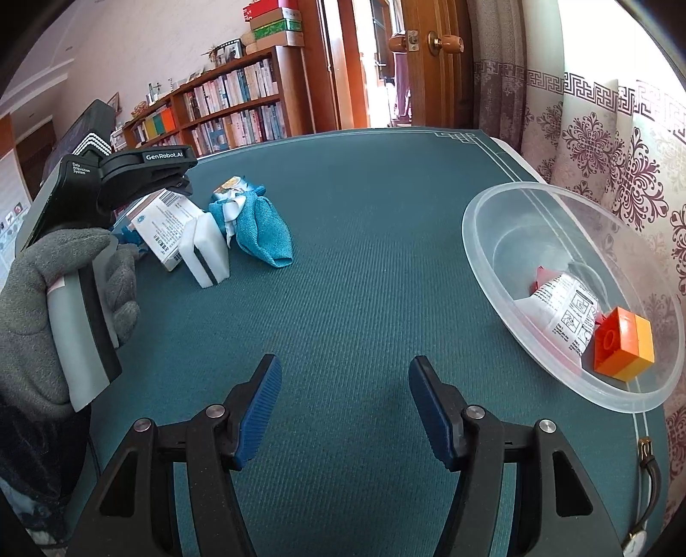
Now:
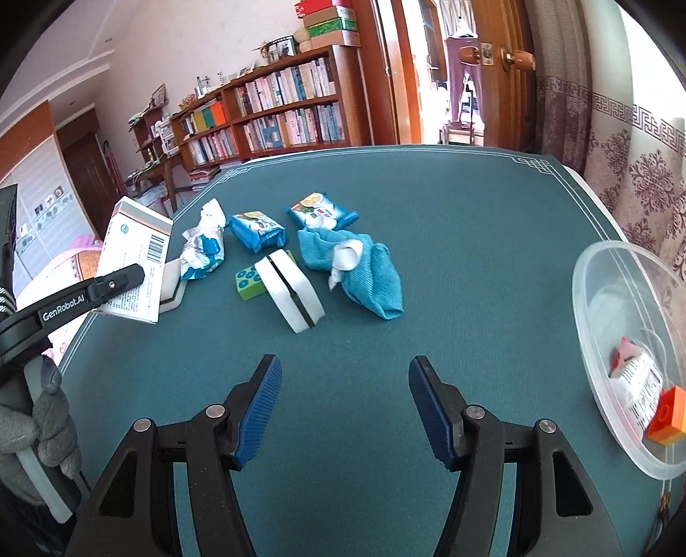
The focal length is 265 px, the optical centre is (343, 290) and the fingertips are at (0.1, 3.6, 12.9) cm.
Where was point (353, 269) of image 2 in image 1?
[237, 218]
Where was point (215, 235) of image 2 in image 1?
[145, 226]
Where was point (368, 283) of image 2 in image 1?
[252, 231]
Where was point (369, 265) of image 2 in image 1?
[253, 216]
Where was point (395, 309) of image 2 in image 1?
[285, 258]
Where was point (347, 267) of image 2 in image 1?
[231, 217]
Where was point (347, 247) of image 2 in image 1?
[231, 201]
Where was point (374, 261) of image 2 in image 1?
[256, 211]
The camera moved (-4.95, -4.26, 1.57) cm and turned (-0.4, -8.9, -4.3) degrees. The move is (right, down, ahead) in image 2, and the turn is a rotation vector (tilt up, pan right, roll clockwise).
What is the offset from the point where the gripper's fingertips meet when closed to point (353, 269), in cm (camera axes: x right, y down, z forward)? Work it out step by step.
In image 1: (237, 218)
Lens distortion: too large to triangulate
Depth: about 16.7 cm
Right of the camera = (x - centre x) * depth / focal length = (353 - 343) * 16.7 / 265 = 0.6 cm
Down from the camera = (y - centre y) * depth / focal length = (269 - 290) * 16.7 / 265 = -1.3 cm
Offset = (right, down, depth) - fingertips = (0.6, -1.3, 16.7) - (0.1, 3.6, 12.9) = (0.5, -4.9, 3.8) cm
Between the fingers? no
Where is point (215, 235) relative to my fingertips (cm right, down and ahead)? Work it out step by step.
In image 1: (145, 226)
Lens distortion: too large to triangulate
Depth: about 27.7 cm
Right of the camera: about -14.8 cm
Down from the camera: about -6.3 cm
Offset = (right, down, depth) - fingertips = (-14.8, -6.3, 27.7) - (0.1, 3.6, 12.9) = (-14.9, -9.9, 14.8) cm
Between the fingers? no
